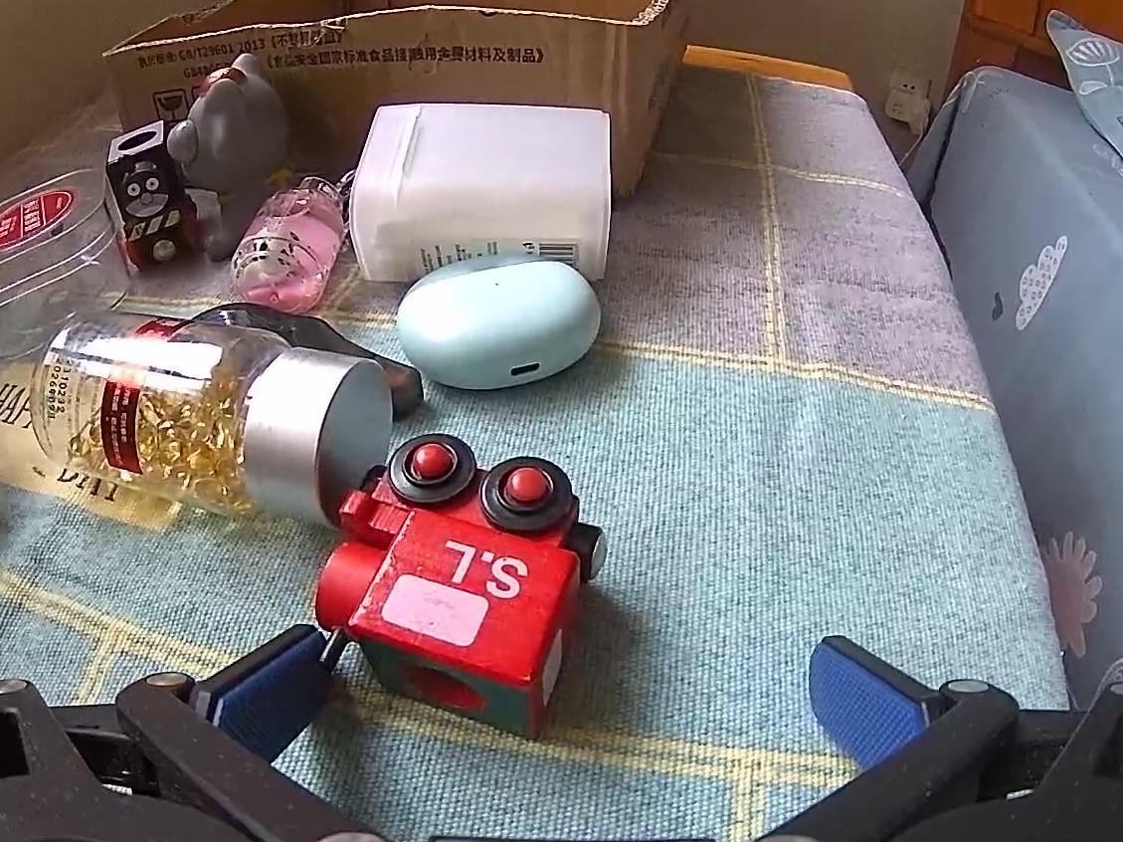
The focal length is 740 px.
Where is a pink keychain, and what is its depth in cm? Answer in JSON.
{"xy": [289, 249], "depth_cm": 21.9}
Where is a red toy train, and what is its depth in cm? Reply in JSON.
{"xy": [461, 567], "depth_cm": 13.2}
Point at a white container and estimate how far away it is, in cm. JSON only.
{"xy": [456, 181], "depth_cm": 21.7}
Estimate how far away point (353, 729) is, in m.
0.139
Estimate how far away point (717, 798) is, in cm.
13.1
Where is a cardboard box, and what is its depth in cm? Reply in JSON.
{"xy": [560, 29], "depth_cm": 23.1}
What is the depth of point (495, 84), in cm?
25.0
